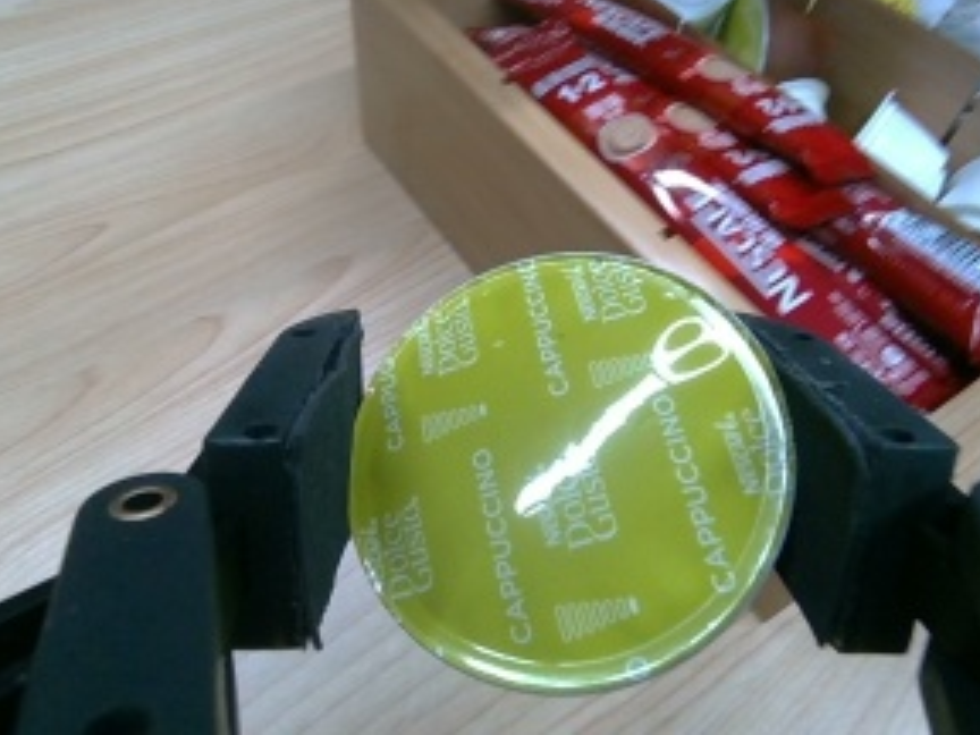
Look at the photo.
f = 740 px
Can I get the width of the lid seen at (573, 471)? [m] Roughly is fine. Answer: 0.04 m
